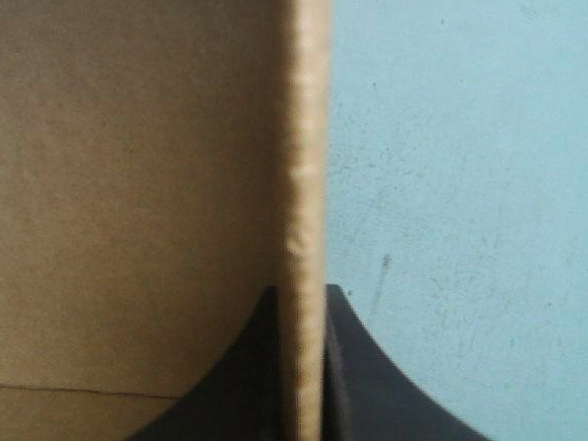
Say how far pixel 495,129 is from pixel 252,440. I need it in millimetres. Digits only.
404
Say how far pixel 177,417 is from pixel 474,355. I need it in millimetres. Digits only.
356
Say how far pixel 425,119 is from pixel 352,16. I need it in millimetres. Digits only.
107
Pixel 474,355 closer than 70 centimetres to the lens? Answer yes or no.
Yes.
